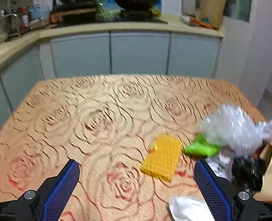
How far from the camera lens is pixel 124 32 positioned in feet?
2.871

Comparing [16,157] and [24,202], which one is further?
[16,157]

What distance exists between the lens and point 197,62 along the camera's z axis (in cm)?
105.2

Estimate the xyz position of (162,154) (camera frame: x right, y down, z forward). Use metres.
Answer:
(0.040, 0.065, 0.240)

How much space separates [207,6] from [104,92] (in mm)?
1125

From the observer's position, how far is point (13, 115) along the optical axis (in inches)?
12.86

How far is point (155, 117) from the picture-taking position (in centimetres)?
33.5

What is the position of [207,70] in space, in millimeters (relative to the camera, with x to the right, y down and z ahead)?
(509, -293, 1094)

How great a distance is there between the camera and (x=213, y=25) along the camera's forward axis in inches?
37.30

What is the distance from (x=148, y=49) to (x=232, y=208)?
989mm

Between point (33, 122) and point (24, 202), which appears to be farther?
point (33, 122)

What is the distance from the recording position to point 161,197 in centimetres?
19.7

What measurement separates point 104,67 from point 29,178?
86.2cm

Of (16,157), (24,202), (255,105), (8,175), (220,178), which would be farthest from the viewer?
(255,105)

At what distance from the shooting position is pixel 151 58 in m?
0.994

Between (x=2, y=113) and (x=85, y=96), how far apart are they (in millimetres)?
397

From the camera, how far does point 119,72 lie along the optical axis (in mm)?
1020
